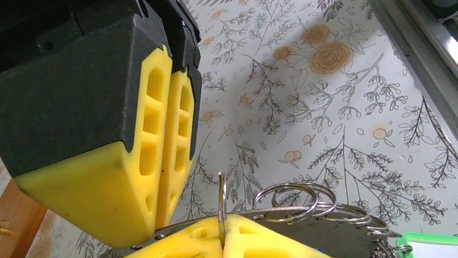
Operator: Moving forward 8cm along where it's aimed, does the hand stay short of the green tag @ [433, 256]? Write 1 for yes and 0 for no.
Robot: 0
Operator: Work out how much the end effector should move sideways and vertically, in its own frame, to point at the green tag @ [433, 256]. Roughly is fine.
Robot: Shift 10cm right and 5cm down.
